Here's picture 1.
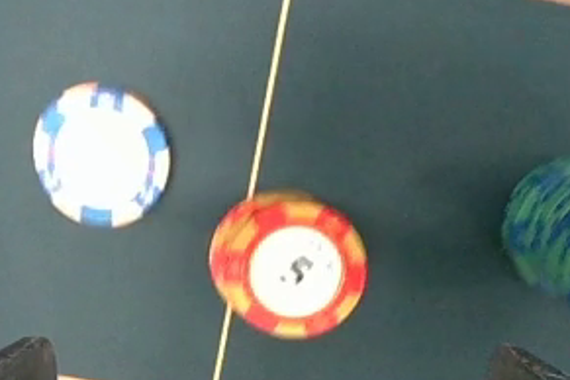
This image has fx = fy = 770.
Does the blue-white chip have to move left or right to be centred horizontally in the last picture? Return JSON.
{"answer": "right"}
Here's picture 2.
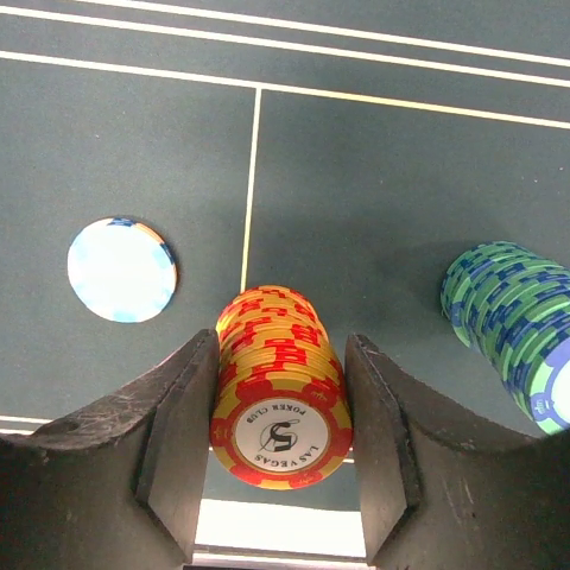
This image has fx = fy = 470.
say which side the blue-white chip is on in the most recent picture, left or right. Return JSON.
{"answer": "left"}
